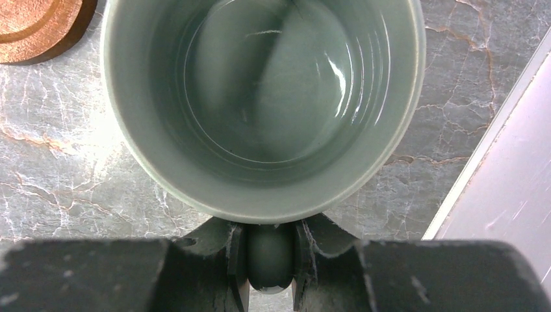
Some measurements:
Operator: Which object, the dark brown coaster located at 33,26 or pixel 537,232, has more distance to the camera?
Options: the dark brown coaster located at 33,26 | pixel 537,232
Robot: pixel 537,232
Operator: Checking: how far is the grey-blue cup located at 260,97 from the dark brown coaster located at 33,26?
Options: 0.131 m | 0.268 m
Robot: 0.131 m
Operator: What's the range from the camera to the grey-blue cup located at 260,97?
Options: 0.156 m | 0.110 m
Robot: 0.156 m
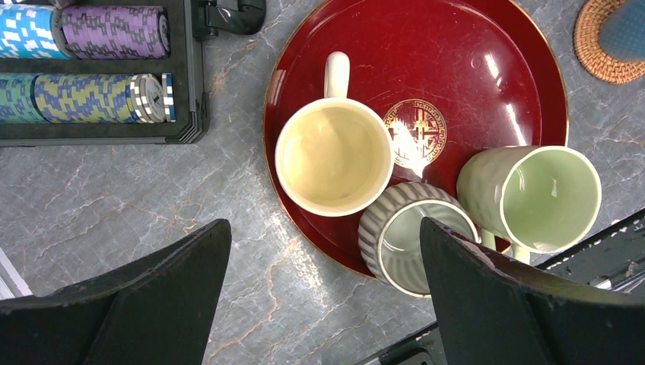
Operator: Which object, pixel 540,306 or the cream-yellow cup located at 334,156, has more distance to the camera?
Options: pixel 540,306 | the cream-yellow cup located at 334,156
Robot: the cream-yellow cup located at 334,156
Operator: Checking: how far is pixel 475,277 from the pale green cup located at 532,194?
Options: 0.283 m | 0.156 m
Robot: 0.283 m
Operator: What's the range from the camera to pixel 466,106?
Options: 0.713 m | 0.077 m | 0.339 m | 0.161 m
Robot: 0.339 m
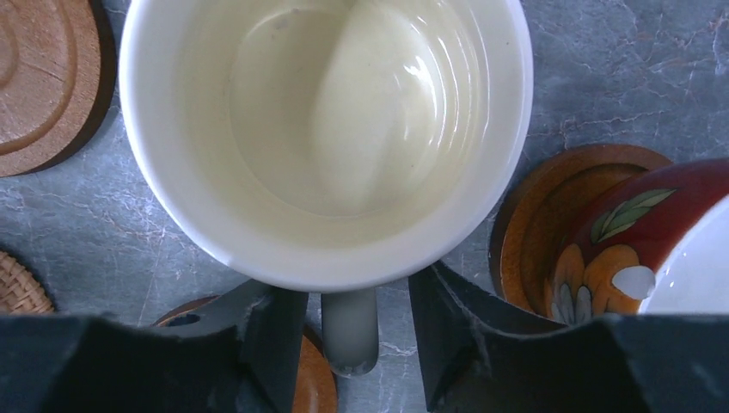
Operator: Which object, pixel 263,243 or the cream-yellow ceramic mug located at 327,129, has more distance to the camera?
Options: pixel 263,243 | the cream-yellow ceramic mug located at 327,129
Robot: the cream-yellow ceramic mug located at 327,129
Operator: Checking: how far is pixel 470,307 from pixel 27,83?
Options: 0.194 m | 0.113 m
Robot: 0.194 m
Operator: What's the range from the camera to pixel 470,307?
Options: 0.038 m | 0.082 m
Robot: 0.082 m
